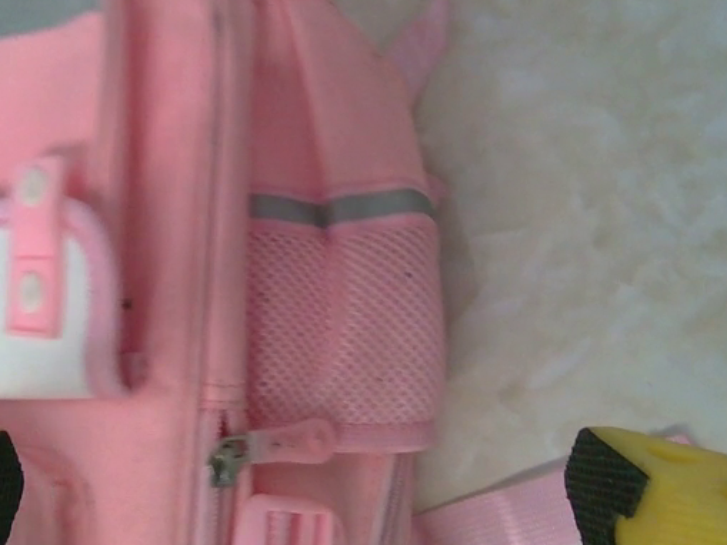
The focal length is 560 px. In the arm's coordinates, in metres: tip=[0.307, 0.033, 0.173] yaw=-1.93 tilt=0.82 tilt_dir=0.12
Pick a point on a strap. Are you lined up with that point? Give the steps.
Strap: pixel (506, 530)
Going straight down, the gripper lands at: (443, 419)
Offset right in the picture ≈ 0.012 m
Offset up in the picture ≈ -0.044 m
Picture right, in the arm's axes = (cos(yaw), sin(yaw)) = (cos(-1.93), sin(-1.93)) = (-0.352, -0.936)
Picture up, in the arm's axes = (-sin(yaw), cos(yaw)) = (0.936, -0.352)
Move = offset right · picture right + offset up · picture up = 0.012 · (-0.352, -0.936) + (-0.044) · (0.936, -0.352) = (-0.045, 0.004) m
Goal = tip + move = (0.307, 0.033) + (-0.045, 0.004) = (0.262, 0.037) m
Distance to move = √((-0.045)² + 0.004²) = 0.045 m
Lined up (within 0.02 m)? 0.045 ≥ 0.02, so no
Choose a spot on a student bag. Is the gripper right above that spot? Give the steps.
Student bag: pixel (93, 110)
Going straight down, the gripper lands at: (443, 419)
Offset right in the picture ≈ -0.088 m
Offset up in the picture ≈ 0.100 m
Picture right, in the arm's axes = (cos(yaw), sin(yaw)) = (cos(-1.93), sin(-1.93)) = (-0.352, -0.936)
Picture up, in the arm's axes = (-sin(yaw), cos(yaw)) = (0.936, -0.352)
Move = offset right · picture right + offset up · picture up = -0.088 · (-0.352, -0.936) + 0.100 · (0.936, -0.352) = (0.125, 0.047) m
Goal = tip + move = (0.307, 0.033) + (0.125, 0.047) = (0.432, 0.080) m
Distance to move = √(0.125² + 0.047²) = 0.134 m
Lined up (within 0.02 m)? 0.134 ≥ 0.02, so no
